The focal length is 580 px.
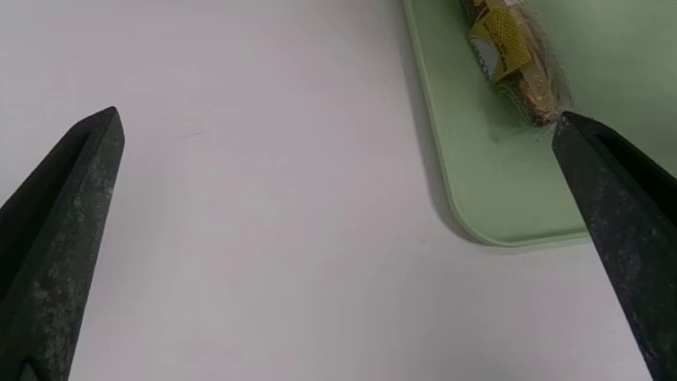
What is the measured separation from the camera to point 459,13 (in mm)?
398

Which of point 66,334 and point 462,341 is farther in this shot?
point 462,341

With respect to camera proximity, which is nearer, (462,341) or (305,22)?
(462,341)

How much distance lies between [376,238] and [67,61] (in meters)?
0.22

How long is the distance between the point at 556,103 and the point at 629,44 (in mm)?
108

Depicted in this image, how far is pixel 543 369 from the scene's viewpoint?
0.34 metres

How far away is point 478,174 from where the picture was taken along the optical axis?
14.49 inches

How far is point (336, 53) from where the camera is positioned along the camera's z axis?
37.7cm

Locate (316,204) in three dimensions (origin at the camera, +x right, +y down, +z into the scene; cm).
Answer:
(-1.4, 0.8, 34.7)

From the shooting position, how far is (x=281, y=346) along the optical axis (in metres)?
0.32

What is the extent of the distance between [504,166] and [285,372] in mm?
183

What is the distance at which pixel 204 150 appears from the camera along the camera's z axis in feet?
1.13

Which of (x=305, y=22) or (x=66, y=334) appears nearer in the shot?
(x=66, y=334)

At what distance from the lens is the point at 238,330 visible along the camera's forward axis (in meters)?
0.32

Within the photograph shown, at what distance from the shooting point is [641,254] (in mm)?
102

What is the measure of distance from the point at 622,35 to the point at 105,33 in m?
0.35

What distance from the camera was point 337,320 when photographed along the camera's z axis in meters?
0.33

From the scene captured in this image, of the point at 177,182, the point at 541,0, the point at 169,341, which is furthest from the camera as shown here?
the point at 541,0

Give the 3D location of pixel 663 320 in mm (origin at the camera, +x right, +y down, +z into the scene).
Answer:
(51, 20, 96)

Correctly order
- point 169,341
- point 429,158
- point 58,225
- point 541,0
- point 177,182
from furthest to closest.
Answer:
point 541,0 > point 429,158 > point 177,182 > point 169,341 > point 58,225

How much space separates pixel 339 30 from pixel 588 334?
0.24m

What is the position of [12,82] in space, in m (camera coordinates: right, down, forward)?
(-0.199, -0.066, 0.334)

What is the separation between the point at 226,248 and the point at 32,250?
9.87 inches
